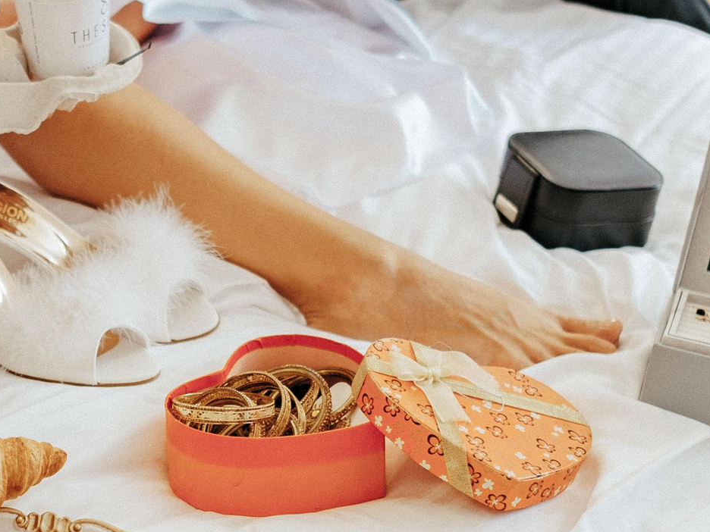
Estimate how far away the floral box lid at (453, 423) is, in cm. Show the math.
Endpoints: (357, 371), (574, 476)
Real size ≈ 16.4 cm
Size in pixels = √((574 − 357)² + (476 − 371)²) = 241 px
Focal length ≈ 1890 px
Depth = focal length × real size / size in pixels = 1890 × 16.4 / 241 = 128.6 cm
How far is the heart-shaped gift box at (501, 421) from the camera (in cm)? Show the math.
Endpoints: (365, 357), (574, 478)
Real size ≈ 16.4 cm
Size in pixels = √((574 − 365)² + (478 − 357)²) = 241 px
Depth = focal length × real size / size in pixels = 1890 × 16.4 / 241 = 128.6 cm
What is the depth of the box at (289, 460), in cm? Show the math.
Endpoints: (166, 441), (386, 441)
Real size ≈ 15.3 cm
Size in pixels = 386 − 166 = 220 px
Depth = focal length × real size / size in pixels = 1890 × 15.3 / 220 = 131.4 cm
